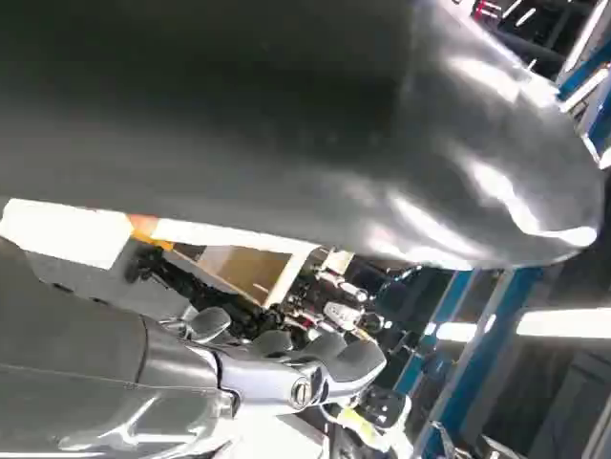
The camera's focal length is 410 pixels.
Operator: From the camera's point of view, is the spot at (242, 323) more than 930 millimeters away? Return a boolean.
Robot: True
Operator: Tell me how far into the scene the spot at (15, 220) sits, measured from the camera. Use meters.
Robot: 0.460 meters or so.
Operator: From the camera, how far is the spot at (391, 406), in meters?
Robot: Roughly 2.016 meters.
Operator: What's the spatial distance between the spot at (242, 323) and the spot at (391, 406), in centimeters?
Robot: Somewhere around 83.7 centimeters.
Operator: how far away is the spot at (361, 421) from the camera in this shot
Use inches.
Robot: Somewhere near 78.3 inches.
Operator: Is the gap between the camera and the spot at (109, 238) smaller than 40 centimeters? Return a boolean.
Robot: False
